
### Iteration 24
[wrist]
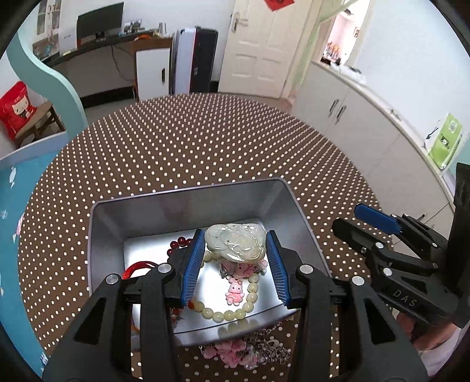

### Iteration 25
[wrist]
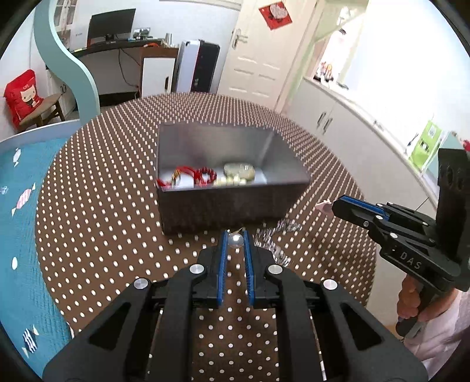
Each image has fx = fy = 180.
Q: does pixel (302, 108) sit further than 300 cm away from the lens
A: No.
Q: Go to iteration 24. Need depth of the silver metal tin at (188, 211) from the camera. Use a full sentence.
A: The range from the camera to the silver metal tin at (188, 211) is 14.0 cm.
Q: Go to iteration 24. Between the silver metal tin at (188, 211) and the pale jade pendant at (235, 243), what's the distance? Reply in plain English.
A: Straight-line distance, the silver metal tin at (188, 211) to the pale jade pendant at (235, 243): 4.9 cm.
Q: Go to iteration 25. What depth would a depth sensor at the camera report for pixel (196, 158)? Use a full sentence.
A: By my estimate, pixel (196, 158) is 22.0 cm from the camera.
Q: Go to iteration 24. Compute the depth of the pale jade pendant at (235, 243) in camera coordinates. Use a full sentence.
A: The distance from the camera to the pale jade pendant at (235, 243) is 11.3 cm.
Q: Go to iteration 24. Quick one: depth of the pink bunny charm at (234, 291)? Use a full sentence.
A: From where the picture was taken, the pink bunny charm at (234, 291) is about 13.6 cm away.
